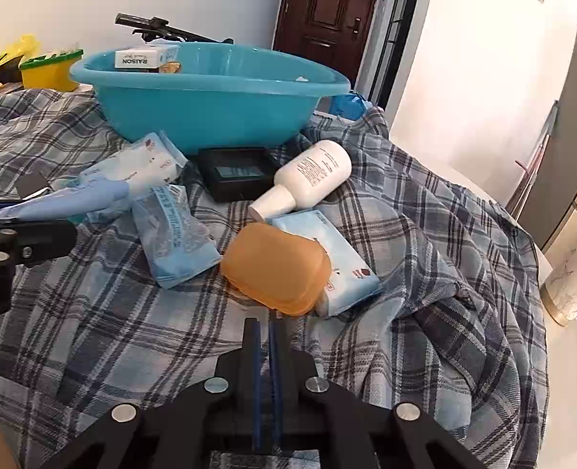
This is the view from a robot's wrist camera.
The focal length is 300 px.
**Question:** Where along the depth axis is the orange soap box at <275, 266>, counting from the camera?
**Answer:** 15.9 centimeters

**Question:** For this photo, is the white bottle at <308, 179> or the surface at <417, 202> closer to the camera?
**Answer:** The white bottle at <308, 179>

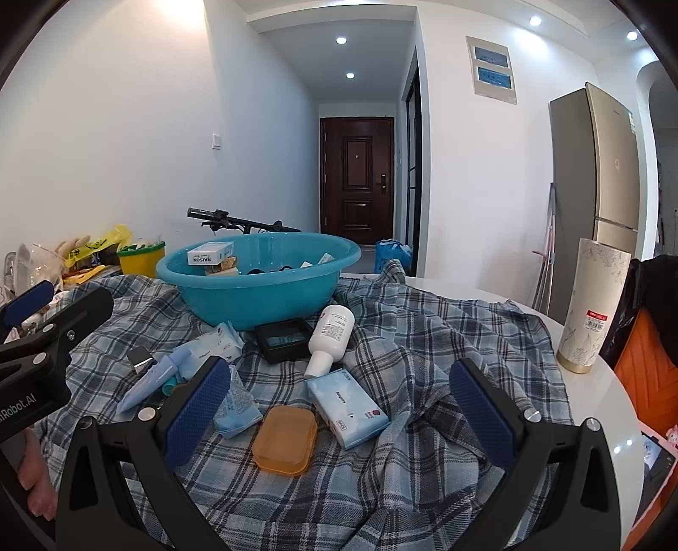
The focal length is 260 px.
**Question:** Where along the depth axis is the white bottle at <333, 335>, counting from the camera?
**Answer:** 26.5 centimeters

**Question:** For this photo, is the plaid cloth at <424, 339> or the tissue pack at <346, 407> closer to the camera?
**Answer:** The tissue pack

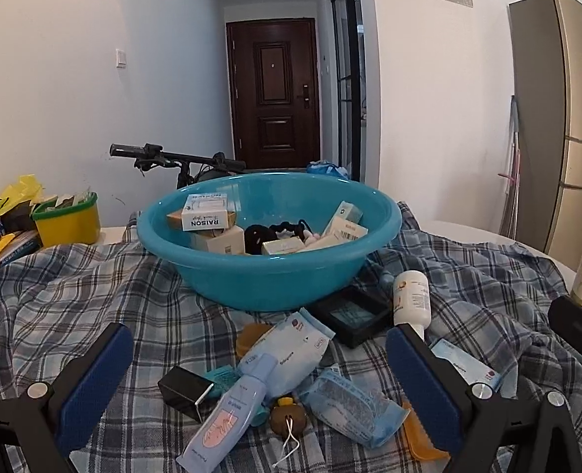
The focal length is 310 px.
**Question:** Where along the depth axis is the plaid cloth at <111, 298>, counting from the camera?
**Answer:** 33.6 centimeters

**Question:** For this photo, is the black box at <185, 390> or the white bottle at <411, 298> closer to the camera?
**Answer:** The black box

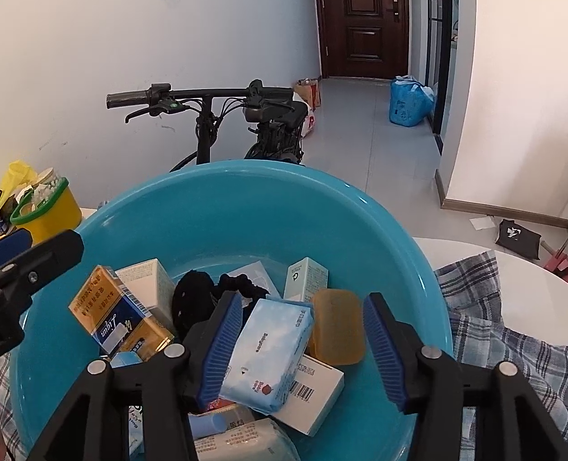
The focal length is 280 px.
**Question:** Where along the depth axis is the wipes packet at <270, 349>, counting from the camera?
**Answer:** 16.7 centimeters

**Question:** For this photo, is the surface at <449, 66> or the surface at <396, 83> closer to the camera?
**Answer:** The surface at <449, 66>

